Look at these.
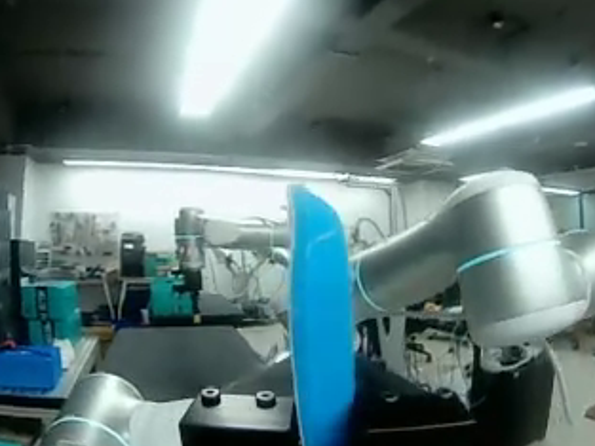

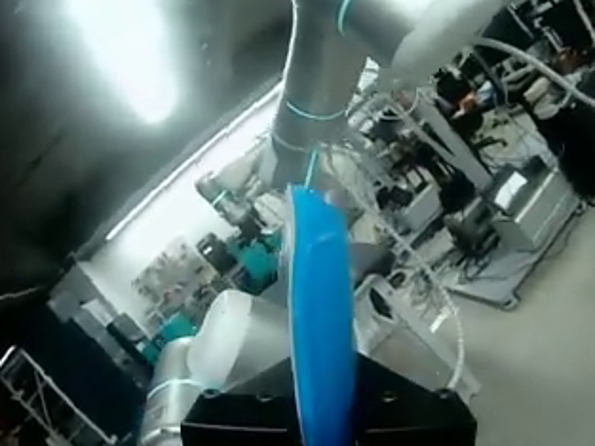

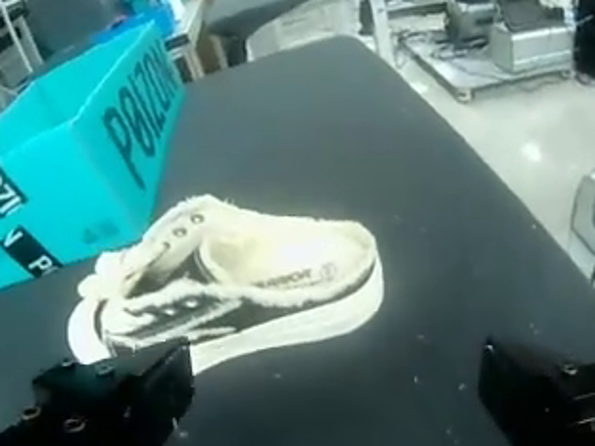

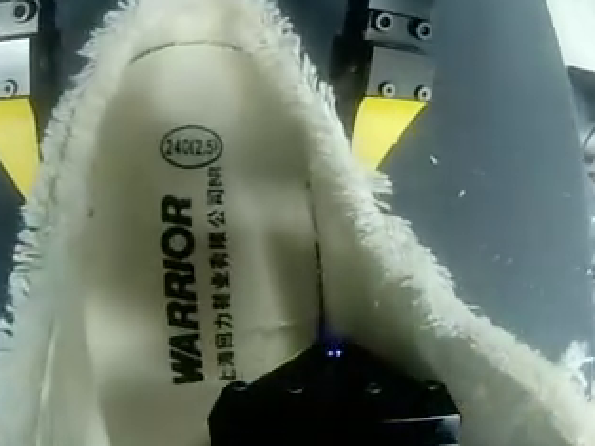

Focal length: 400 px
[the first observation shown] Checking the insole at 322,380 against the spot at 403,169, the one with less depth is the insole at 322,380.
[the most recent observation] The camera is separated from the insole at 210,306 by 0.10 m.
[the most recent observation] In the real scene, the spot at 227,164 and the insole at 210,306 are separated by 0.04 m, point to point.
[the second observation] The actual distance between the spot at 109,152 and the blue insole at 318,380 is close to 5.03 m.
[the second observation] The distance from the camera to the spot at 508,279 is 1.68 m.
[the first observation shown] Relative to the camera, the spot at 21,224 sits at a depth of 4.54 m.
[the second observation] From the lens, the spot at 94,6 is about 1.55 m away.
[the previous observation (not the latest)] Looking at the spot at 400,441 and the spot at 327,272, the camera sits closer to the spot at 400,441.
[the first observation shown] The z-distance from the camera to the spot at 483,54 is 2.93 m.
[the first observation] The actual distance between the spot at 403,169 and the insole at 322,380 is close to 5.95 m.
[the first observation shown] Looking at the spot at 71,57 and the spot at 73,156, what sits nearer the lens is the spot at 71,57.
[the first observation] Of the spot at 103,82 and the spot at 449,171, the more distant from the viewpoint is the spot at 449,171.
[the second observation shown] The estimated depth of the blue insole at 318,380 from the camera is 0.09 m.
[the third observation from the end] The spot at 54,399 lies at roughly 3.04 m from the camera.
